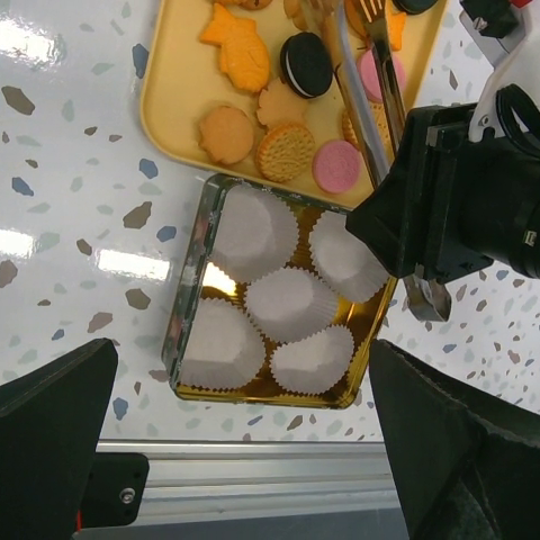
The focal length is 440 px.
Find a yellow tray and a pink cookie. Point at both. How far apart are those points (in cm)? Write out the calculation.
Yellow tray: at (186, 84), depth: about 31.4 cm
Pink cookie: at (336, 163), depth: about 36.9 cm
Difference in the image plane: about 12.5 cm
Depth difference = 36.9 - 31.4 = 5.5 cm
Distance = sqrt(difference in the image plane^2 + depth difference^2) = sqrt(12.5^2 + 5.5^2) = 13.7 cm
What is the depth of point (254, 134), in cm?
33.8
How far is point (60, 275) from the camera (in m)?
0.323
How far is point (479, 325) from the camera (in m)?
0.508
